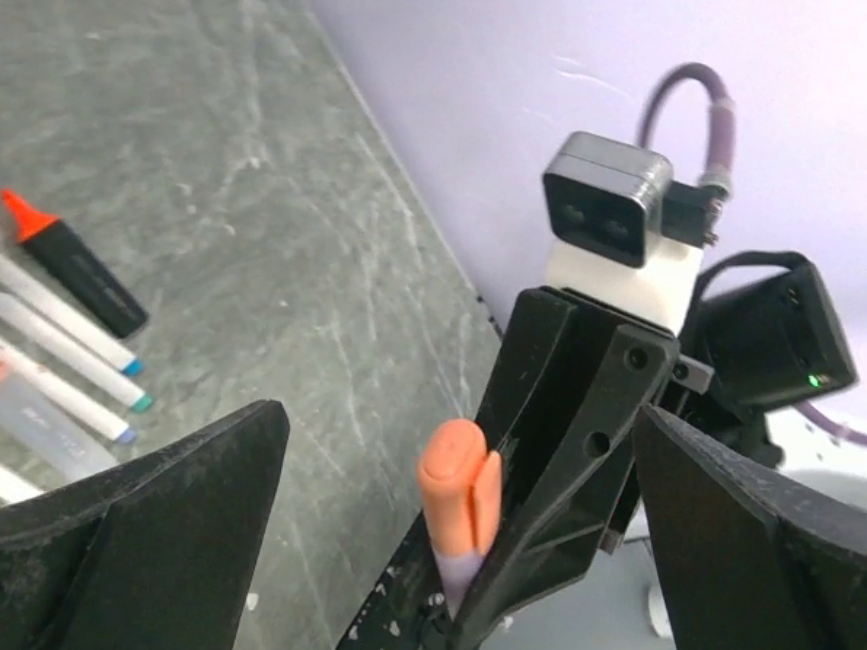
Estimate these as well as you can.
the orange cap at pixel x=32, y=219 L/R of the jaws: left
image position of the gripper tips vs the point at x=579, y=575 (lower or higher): higher
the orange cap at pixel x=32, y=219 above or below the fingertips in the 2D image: above
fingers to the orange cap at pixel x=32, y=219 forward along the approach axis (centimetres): 19
